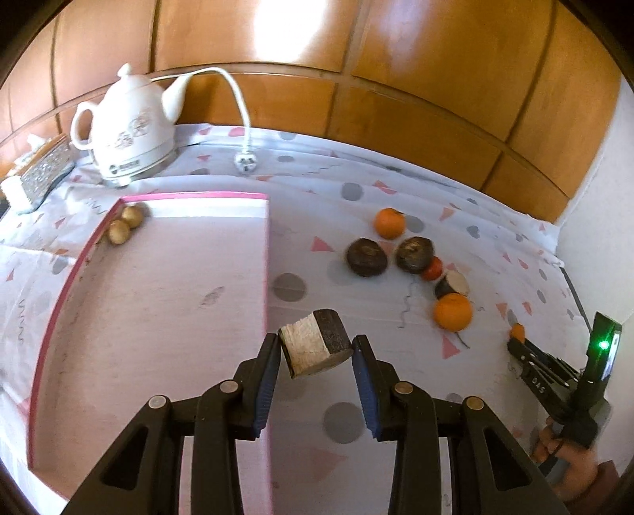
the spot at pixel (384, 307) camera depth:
0.22 meters
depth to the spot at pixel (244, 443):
0.12 meters
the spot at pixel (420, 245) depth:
0.24 meters
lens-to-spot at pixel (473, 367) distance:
0.19 meters
